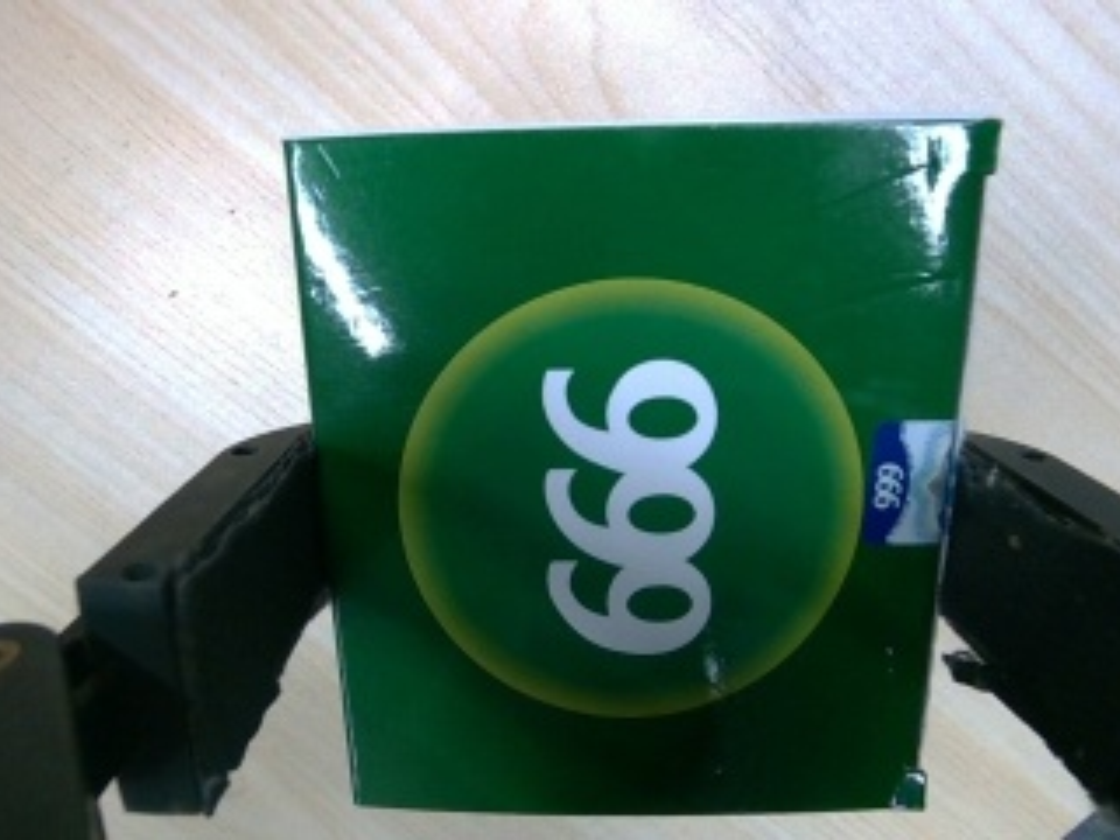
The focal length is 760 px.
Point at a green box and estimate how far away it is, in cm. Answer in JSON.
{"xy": [635, 316], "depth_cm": 7.9}
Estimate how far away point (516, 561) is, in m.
0.087
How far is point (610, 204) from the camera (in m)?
0.076
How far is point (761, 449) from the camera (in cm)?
8.2
